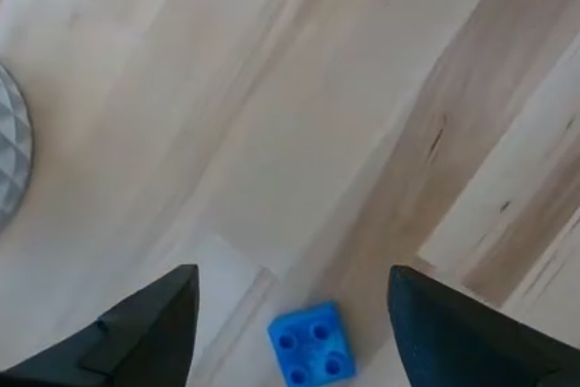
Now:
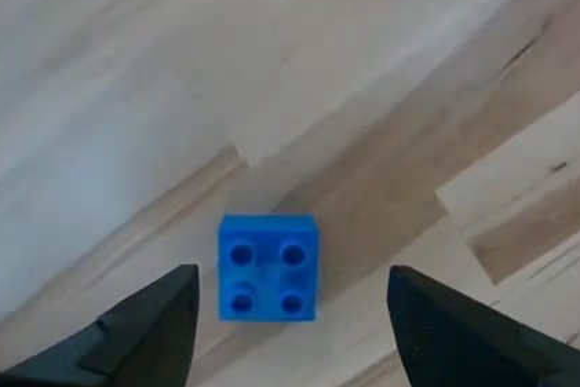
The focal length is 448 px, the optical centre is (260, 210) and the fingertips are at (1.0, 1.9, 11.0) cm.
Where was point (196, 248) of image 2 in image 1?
[259, 351]
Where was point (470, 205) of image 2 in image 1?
[448, 255]
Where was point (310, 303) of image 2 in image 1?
[346, 363]
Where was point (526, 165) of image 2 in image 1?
[479, 213]
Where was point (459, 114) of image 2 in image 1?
[412, 195]
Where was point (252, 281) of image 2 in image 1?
[300, 359]
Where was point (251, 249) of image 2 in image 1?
[291, 336]
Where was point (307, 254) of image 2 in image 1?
[331, 327]
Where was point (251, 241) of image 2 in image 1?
[289, 330]
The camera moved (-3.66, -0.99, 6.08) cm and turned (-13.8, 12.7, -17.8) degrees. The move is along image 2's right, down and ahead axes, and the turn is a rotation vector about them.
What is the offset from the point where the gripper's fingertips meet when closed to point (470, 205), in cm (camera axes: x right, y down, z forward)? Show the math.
Same point in image 1: (448, 255)
Lens distortion: small
With the camera's turn undone = (448, 255) rotated by (13.8, -12.7, 17.8) degrees = (335, 185)
Parallax in x = 335 - 470 = -135 px
Pixels from centre = 335 - 260 = 75 px
Depth = (focal length * move right - pixels from centre * move ahead) / parallax = (448 * (-3.66) - 75 * 6.08) / (-135) = (-1639.68 - 456) / (-135) = -2095.68 / (-135) = 15.5 cm
Right of the camera = (x - centre x) * depth / focal length = (470 - 260) * 15.5 / 448 = 7.3 cm
Down from the camera = (y - centre y) * depth / focal length = (205 - 210) * 15.5 / 448 = -0.2 cm
From the fingertips = (right, down, depth) - fingertips = (7.3, -0.2, 15.5) - (1.0, 1.9, 11.0) = (6.3, -2.1, 4.5) cm
Between the fingers? no
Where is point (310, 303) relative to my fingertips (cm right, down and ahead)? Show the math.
Same point in image 1: (346, 363)
Lens distortion: small
With the camera's turn undone = (346, 363) rotated by (13.8, -12.7, 17.8) degrees = (213, 253)
Parallax in x = 213 - 310 = -97 px
Pixels from centre = 213 - 260 = -47 px
Depth = (focal length * move right - pixels from centre * move ahead) / parallax = (448 * (-3.66) - (-47) * 6.08) / (-97) = (-1639.68 - (-285.76)) / (-97) = -1353.92 / (-97) = 14.0 cm
Right of the camera = (x - centre x) * depth / focal length = (310 - 260) * 14.0 / 448 = 1.6 cm
Down from the camera = (y - centre y) * depth / focal length = (303 - 210) * 14.0 / 448 = 2.9 cm
From the fingertips = (right, down, depth) - fingertips = (1.6, 2.9, 14.0) - (1.0, 1.9, 11.0) = (0.6, 1.0, 3.0) cm
Between the fingers? no
